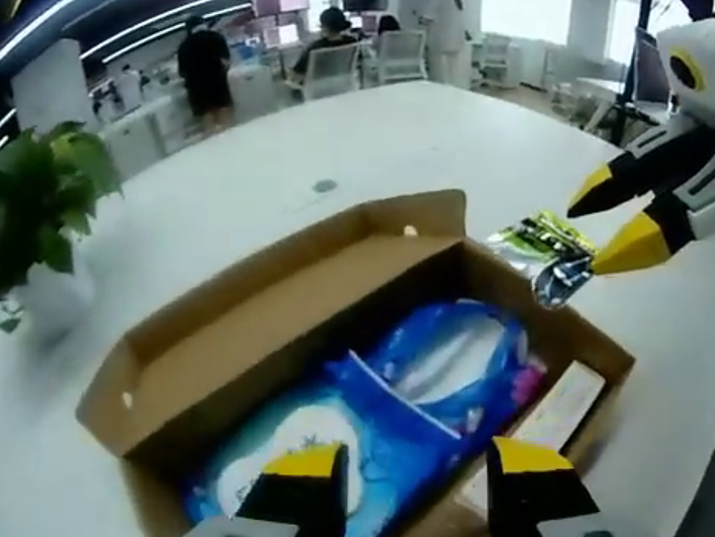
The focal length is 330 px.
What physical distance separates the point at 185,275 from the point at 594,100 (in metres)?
2.597

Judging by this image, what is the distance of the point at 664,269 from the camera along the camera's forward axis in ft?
0.962

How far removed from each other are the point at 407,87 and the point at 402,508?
1.157 metres

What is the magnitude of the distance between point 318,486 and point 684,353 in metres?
0.377

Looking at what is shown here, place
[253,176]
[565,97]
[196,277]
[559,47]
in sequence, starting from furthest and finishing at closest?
1. [559,47]
2. [565,97]
3. [253,176]
4. [196,277]

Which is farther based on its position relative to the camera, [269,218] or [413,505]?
[269,218]

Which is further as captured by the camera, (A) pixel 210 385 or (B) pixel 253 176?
(B) pixel 253 176

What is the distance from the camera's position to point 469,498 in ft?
0.418

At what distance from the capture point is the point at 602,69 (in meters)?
2.881

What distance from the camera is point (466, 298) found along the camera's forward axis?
0.252 meters

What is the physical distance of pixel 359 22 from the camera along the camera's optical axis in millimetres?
2950

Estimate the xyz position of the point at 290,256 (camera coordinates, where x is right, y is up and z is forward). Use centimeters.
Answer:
(-6.9, 1.3, 33.4)

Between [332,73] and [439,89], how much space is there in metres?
1.671

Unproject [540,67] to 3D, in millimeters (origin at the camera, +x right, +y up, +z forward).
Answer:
(2491, 3084, 3633)

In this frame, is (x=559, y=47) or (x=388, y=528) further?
(x=559, y=47)

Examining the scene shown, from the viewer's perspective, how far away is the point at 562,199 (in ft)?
1.383

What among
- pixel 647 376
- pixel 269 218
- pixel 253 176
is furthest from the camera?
pixel 253 176

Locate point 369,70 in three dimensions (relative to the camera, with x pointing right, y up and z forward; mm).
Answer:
(34, 1955, 2831)

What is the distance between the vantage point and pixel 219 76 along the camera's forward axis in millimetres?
2149

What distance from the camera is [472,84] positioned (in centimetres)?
382.5

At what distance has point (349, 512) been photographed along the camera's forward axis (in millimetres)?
153

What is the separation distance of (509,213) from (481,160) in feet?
0.557

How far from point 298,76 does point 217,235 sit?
227.5cm
